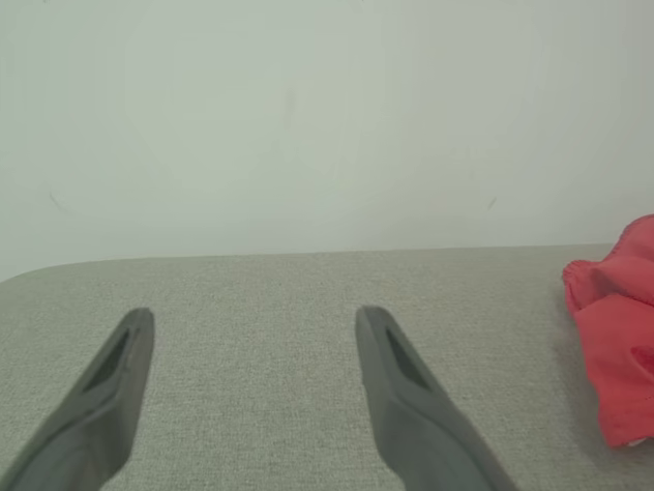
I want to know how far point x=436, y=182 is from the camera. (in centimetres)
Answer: 70.7cm
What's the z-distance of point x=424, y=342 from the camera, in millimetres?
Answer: 362mm
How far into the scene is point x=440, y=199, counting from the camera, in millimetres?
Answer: 716mm
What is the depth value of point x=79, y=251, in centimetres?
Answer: 68.0cm
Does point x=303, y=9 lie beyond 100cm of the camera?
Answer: No
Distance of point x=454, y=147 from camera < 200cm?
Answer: Yes
